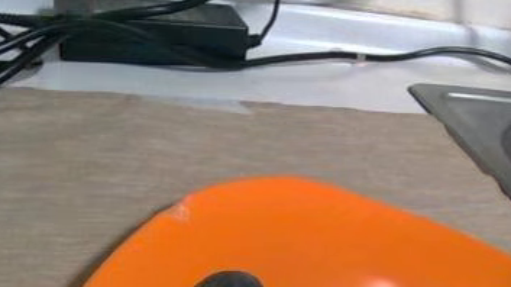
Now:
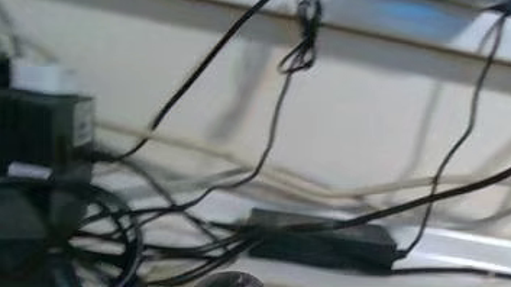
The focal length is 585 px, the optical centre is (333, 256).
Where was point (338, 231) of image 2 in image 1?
[173, 15]
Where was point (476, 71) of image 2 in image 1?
out of view
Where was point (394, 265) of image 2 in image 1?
[247, 55]
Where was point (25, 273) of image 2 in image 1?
out of view
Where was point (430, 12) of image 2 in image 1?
out of view
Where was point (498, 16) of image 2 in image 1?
out of view
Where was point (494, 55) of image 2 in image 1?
out of view
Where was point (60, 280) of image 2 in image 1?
out of view
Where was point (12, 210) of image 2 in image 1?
out of view
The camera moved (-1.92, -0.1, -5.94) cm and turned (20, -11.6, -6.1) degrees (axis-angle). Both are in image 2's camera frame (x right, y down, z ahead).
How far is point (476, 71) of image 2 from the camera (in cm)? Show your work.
Match in image 1: out of view, so can't triangulate
Depth ≈ 54.9 cm
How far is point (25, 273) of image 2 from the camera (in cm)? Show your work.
Match in image 1: out of view, so can't triangulate
Depth ≈ 30.0 cm
